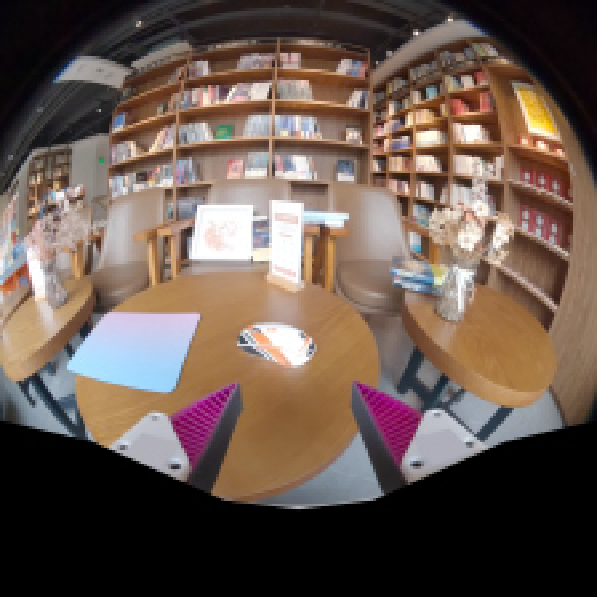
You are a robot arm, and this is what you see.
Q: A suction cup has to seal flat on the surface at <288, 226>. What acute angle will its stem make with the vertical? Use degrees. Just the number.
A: 90
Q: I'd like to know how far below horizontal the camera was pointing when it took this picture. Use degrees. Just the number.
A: 29
